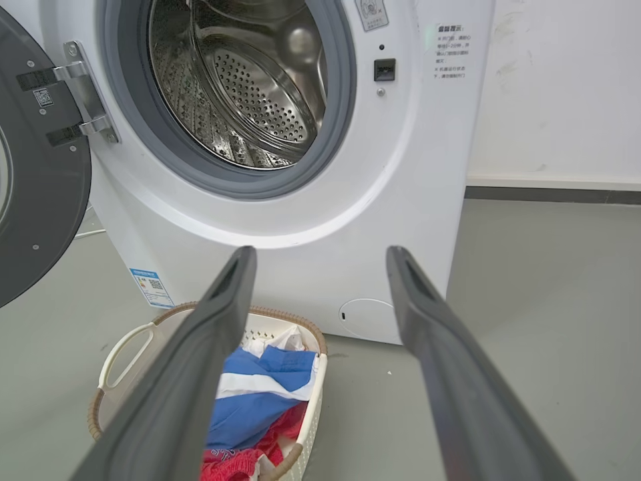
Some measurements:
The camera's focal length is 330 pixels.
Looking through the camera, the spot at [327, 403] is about fifty-six centimetres away.
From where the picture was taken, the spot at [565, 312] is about sixty-five centimetres away.
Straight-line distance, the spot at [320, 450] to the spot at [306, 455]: eleven centimetres.
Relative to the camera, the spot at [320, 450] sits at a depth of fifty centimetres.
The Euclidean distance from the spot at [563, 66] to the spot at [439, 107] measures sixty-nine centimetres.
